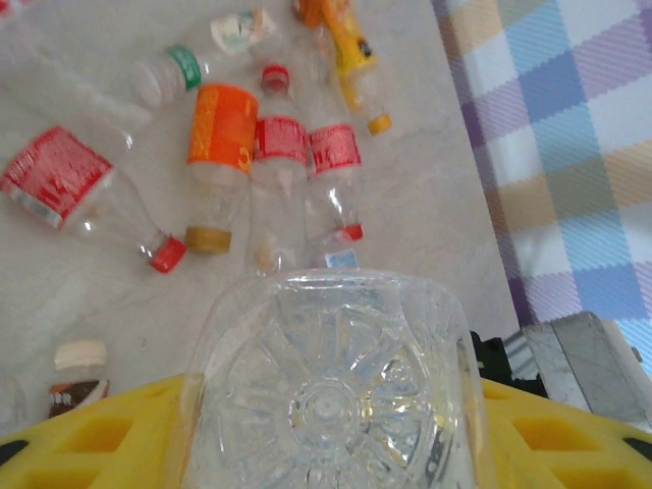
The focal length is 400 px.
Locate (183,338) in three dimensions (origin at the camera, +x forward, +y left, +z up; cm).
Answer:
(35.4, 12.1, -8.2)

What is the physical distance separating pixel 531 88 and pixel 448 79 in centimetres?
13.9

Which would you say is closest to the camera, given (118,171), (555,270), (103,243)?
(118,171)

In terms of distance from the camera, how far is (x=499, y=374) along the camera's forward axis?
194 millimetres

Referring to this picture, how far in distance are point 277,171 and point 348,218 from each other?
4.49 inches

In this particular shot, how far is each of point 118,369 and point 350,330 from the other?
305 millimetres

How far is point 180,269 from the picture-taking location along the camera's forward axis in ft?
1.196

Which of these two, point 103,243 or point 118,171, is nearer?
point 118,171

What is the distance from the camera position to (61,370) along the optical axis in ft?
0.908

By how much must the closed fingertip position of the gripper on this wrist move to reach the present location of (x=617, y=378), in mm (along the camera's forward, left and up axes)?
(23, -86, -4)

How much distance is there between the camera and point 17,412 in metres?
0.278

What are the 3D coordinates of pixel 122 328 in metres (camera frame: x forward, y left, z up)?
(0.328, 0.163, -0.068)

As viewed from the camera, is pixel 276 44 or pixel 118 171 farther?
pixel 276 44

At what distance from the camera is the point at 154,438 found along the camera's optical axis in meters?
0.067

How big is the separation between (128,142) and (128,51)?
116 millimetres

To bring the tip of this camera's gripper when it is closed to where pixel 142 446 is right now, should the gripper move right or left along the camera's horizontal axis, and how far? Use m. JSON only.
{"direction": "left", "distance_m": 0.029}

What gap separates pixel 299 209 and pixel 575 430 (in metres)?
0.398

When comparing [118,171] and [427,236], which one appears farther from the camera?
[427,236]

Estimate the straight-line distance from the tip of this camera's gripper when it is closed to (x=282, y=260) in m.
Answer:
0.338

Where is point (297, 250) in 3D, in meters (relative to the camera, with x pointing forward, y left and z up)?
(0.442, 0.024, -0.005)

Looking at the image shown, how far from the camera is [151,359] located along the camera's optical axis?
0.336 meters

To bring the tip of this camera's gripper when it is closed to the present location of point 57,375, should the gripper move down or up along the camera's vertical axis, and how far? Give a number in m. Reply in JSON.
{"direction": "down", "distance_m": 0.055}

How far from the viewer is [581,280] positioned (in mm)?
669

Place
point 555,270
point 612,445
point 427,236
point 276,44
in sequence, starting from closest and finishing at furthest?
point 612,445 < point 276,44 < point 427,236 < point 555,270

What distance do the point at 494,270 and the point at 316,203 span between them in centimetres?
37.6

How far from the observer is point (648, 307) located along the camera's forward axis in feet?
1.982

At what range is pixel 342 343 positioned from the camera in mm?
78
